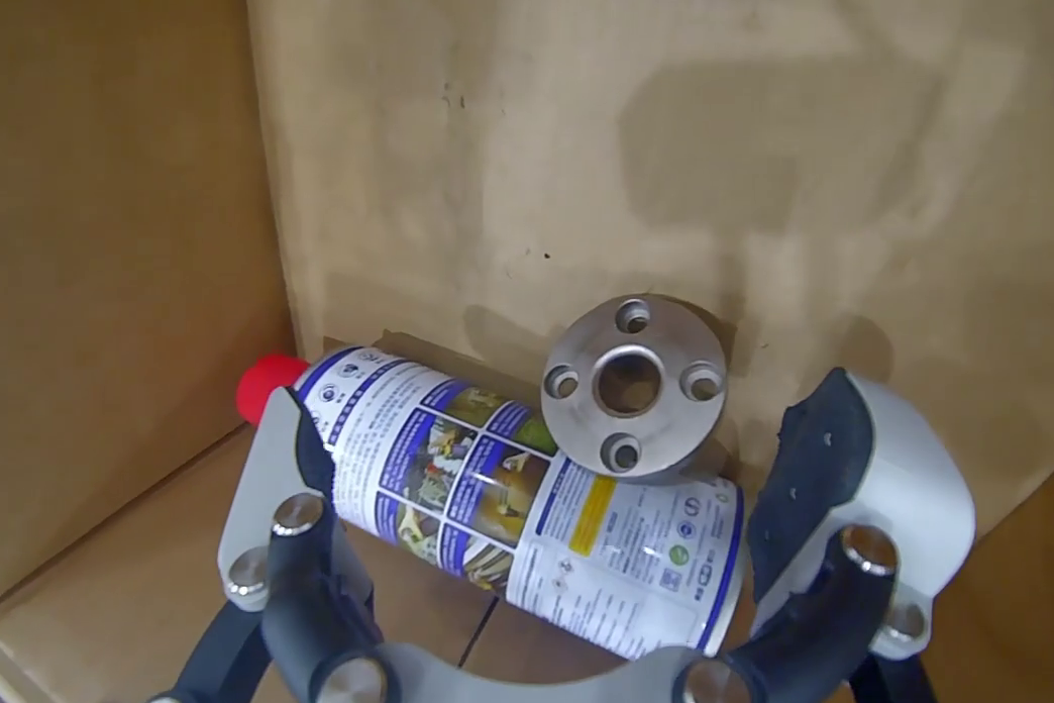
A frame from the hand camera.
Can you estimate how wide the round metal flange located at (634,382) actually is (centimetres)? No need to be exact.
About 5 cm across.
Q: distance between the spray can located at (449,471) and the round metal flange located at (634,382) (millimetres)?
roughly 62 mm
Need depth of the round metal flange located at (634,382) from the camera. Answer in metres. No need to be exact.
The depth is 0.15 m.
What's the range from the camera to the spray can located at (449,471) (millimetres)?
Roughly 148 mm.
